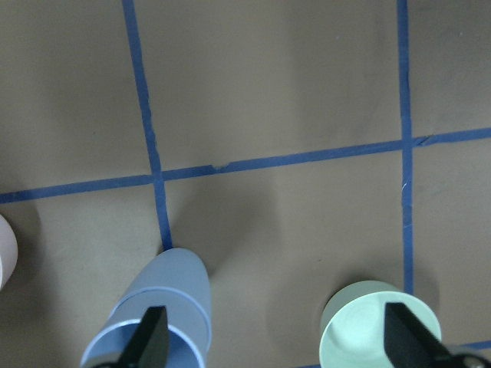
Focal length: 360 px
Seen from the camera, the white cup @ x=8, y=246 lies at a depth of 33.0 cm.
